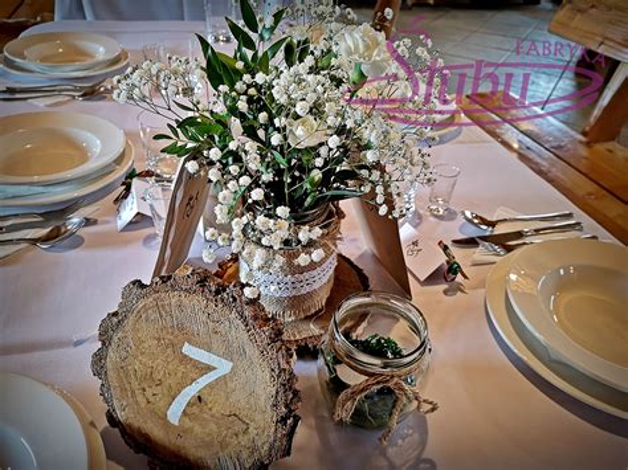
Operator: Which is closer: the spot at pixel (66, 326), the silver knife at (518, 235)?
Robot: the spot at pixel (66, 326)
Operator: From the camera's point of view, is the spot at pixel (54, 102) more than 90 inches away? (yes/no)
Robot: no
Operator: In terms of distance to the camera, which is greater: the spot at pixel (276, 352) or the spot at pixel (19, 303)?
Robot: the spot at pixel (19, 303)
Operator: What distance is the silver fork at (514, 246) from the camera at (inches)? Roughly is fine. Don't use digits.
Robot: forty-two inches
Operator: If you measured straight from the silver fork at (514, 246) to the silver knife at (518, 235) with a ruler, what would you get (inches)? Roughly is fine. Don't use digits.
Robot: one inch
